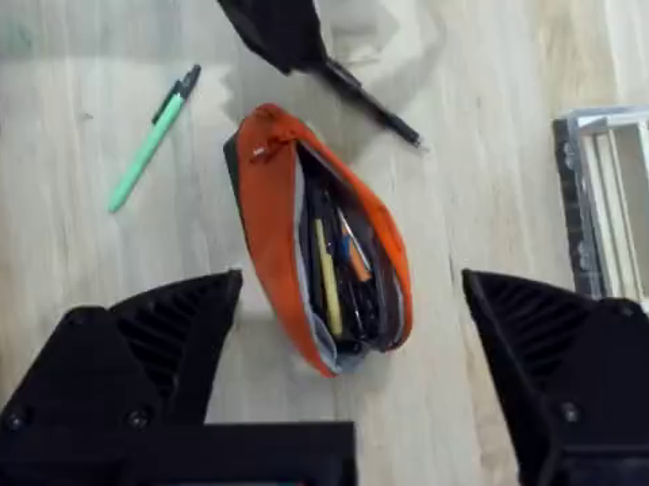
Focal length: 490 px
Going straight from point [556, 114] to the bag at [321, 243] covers thirty centimetres.
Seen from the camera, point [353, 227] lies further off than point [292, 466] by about thirty-four centimetres.
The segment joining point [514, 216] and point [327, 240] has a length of twenty-one centimetres.
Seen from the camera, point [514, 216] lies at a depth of fifty centimetres.
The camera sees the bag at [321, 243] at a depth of forty-two centimetres.
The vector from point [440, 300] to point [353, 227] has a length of twelve centimetres.
